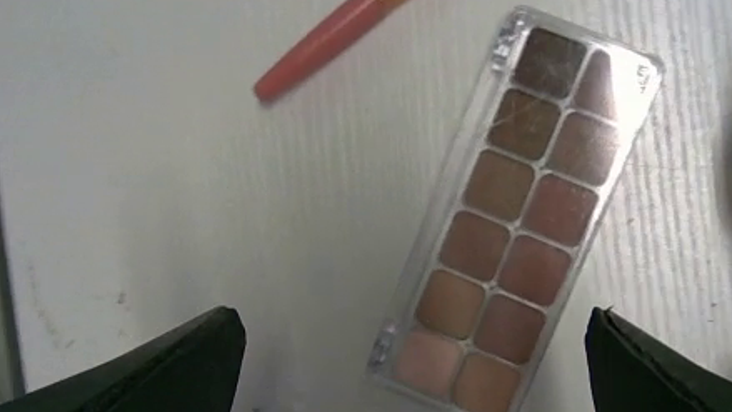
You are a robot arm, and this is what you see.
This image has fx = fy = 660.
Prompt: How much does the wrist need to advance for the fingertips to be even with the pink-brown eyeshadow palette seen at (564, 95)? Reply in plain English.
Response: Something like 8.7 cm.

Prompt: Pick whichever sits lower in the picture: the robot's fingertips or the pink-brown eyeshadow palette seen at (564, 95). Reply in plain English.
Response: The robot's fingertips are lower in the picture.

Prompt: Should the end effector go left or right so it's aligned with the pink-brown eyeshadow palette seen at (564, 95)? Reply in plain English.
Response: Right.

